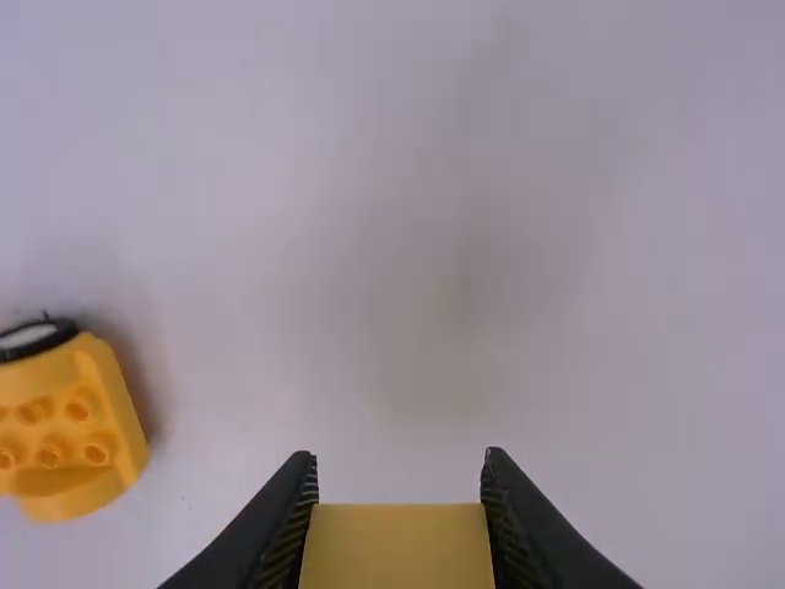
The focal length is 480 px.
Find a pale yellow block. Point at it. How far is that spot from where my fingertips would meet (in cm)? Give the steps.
Where the fingertips would meet: at (397, 476), depth ≈ 9.5 cm
Pale yellow block: at (361, 546), depth ≈ 8.0 cm
Forward = object depth − fingertip depth = 8.0 − 9.5 = -1.5 cm
Right of the fingertips ≈ -0.6 cm
Down from the fingertips ≈ 0.6 cm
Total distance = √(forward² + right² + down²) = √((-1.5)² + (-0.6)² + 0.6²) = 1.7 cm
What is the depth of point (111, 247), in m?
0.15
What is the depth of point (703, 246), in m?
0.14
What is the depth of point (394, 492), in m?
0.18
